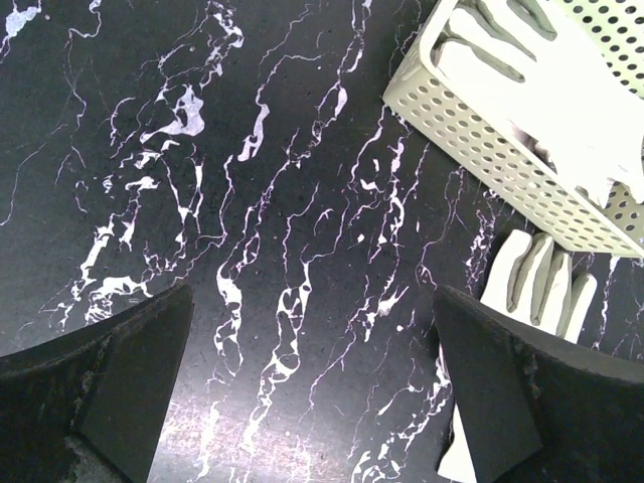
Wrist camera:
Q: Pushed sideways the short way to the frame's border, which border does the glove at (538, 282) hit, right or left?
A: right
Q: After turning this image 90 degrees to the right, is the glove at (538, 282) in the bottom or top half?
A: bottom
